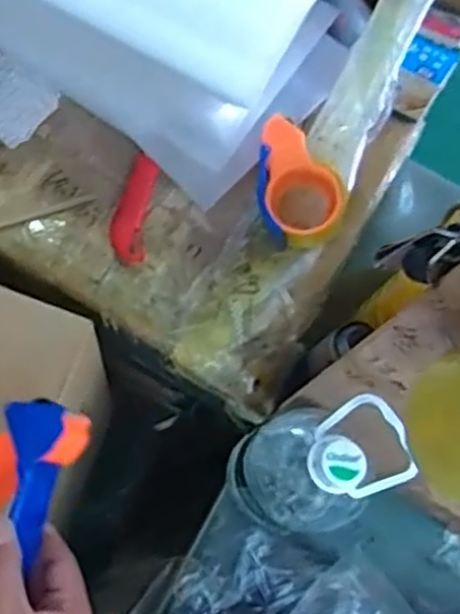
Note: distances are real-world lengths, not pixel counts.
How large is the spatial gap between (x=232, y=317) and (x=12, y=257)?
0.833ft

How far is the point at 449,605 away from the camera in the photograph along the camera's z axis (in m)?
0.79

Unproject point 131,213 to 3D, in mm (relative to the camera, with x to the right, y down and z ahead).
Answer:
(-113, -107, 794)

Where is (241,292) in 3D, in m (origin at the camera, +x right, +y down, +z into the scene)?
(0.010, -0.018, 0.776)

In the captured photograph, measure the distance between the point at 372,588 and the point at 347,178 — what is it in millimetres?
418

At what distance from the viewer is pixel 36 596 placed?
487 millimetres

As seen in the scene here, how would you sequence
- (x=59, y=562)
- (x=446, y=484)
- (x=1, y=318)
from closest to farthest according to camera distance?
1. (x=446, y=484)
2. (x=59, y=562)
3. (x=1, y=318)

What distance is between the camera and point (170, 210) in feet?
2.66

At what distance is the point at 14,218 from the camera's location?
0.78 meters

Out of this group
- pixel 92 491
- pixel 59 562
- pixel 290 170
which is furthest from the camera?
pixel 92 491

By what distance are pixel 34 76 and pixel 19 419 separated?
0.50 metres

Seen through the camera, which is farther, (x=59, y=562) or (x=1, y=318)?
(x=1, y=318)

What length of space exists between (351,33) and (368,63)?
10.5 cm

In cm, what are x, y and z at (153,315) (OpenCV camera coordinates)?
(-8.5, 0.8, 77.3)

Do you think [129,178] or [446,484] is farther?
[129,178]

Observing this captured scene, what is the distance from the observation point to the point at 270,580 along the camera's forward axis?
28.08 inches

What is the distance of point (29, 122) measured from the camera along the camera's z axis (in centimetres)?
81.6

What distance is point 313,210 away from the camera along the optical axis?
80.8 centimetres

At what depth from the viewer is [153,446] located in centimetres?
138.9

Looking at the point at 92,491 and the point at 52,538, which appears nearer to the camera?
the point at 52,538

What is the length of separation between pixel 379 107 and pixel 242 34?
0.20m

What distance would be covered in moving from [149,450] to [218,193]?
710mm

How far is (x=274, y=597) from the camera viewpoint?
2.309 feet
